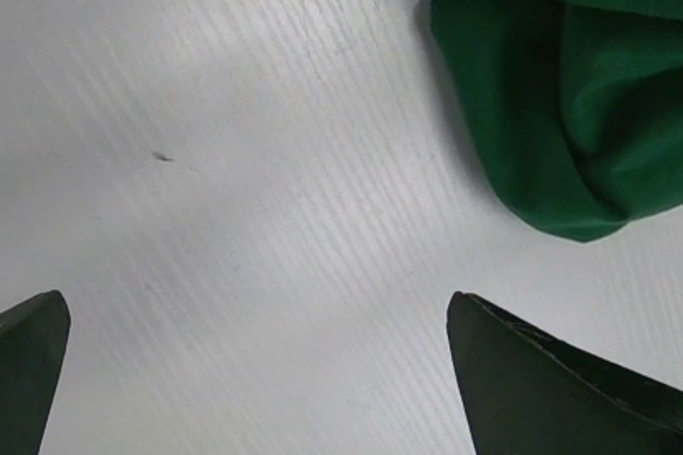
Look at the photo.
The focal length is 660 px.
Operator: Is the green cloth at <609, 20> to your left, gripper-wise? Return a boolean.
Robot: False
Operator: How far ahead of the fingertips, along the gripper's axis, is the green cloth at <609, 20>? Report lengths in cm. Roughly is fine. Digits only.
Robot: 9
